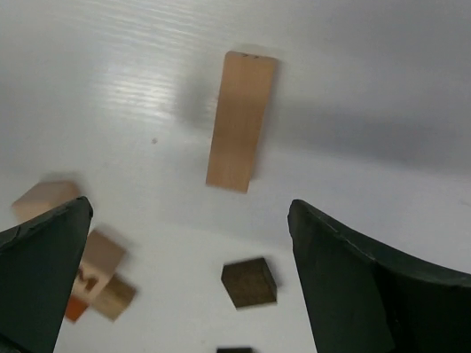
**Suppose someone at the camera is told the long tan wooden block seen at <103, 254> is leftward of the dark square block seen at <249, 283>. Were they told the truth?**
yes

**Would a robot that believes the dark square block seen at <249, 283> is further left than the long tan wooden block seen at <103, 254> in this view be mistaken?**
yes

